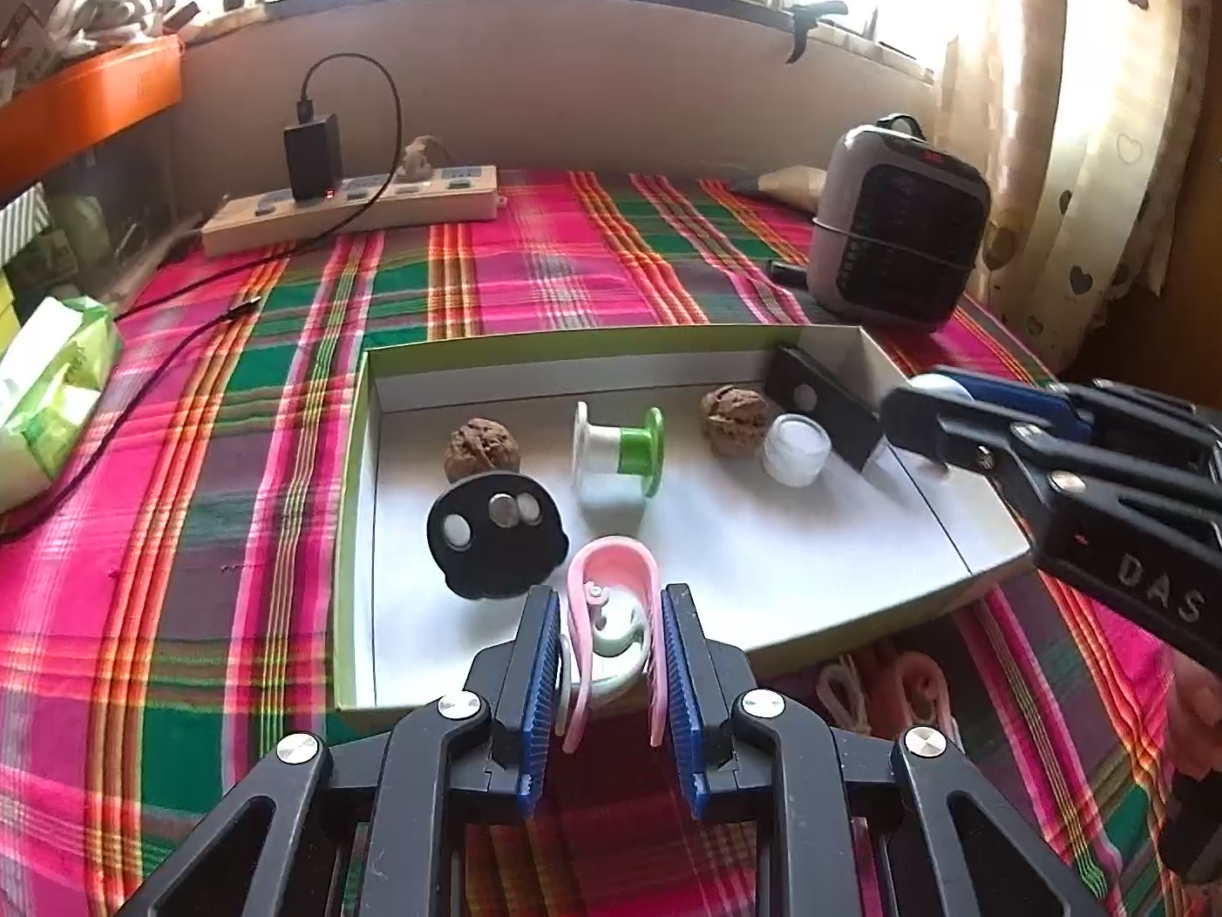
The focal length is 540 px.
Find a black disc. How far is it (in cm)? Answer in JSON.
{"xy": [494, 540], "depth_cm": 16.0}
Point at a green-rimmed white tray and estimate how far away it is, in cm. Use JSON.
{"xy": [825, 631], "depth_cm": 13.4}
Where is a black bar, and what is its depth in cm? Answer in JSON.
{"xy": [825, 409], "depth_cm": 22.7}
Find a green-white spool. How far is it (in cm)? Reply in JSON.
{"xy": [616, 452], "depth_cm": 18.8}
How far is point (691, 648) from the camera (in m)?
0.090
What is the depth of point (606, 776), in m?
0.134
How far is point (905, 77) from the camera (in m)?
0.469
